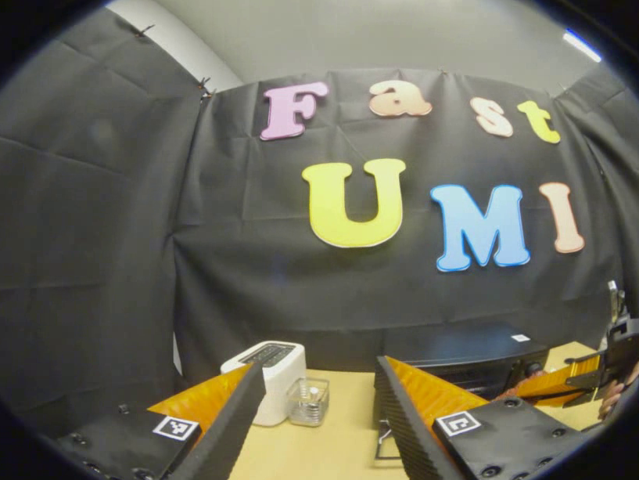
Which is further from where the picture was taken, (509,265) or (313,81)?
(313,81)

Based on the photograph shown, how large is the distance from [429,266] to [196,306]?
2.667ft

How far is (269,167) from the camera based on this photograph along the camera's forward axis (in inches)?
34.93

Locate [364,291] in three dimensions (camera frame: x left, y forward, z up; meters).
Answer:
(-0.139, 0.753, -0.181)

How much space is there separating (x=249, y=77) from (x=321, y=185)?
2.287m

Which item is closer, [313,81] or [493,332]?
[493,332]

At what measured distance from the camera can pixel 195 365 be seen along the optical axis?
0.796 meters

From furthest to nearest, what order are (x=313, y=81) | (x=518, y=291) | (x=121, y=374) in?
(x=313, y=81)
(x=518, y=291)
(x=121, y=374)

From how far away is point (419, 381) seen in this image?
0.103 meters

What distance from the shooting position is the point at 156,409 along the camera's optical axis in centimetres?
6.9

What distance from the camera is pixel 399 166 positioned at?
2.599 ft

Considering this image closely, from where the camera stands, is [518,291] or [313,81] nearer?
[518,291]

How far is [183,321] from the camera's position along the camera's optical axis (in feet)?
2.618

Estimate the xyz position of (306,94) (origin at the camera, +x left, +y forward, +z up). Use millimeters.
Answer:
(55, 955, 748)

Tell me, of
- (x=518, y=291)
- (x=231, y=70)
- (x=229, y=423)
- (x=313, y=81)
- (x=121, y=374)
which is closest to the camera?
(x=229, y=423)

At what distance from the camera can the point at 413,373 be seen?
0.113 m

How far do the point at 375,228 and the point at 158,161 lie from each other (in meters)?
0.829

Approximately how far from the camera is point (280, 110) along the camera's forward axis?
0.946 metres

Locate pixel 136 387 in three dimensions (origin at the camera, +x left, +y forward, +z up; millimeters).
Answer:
(571, 486, -520)

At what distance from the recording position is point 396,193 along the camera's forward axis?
0.777 metres

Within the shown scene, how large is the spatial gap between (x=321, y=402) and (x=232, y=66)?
2.991 meters

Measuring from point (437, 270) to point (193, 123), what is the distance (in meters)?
1.228

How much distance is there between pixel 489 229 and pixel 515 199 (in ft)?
0.626
